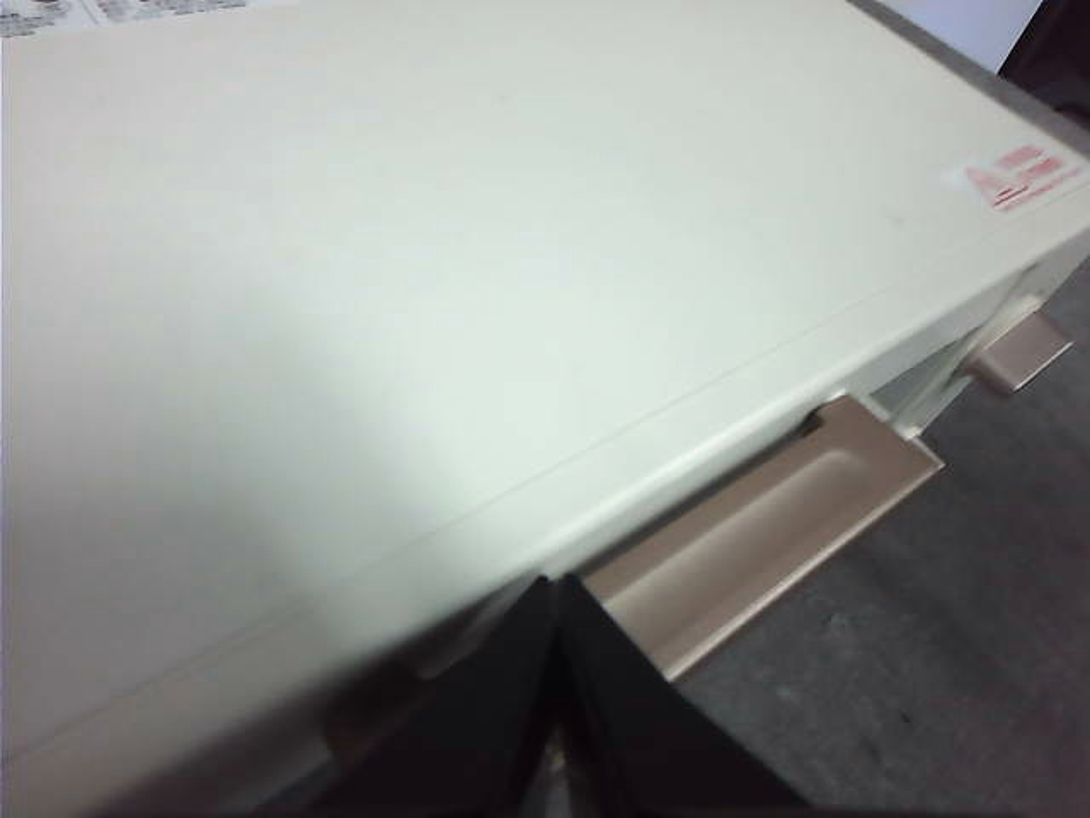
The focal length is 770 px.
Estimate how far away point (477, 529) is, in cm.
12.4
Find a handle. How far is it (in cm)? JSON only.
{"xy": [775, 529], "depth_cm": 15.4}
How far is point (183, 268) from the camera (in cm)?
15.1
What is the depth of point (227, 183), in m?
0.169
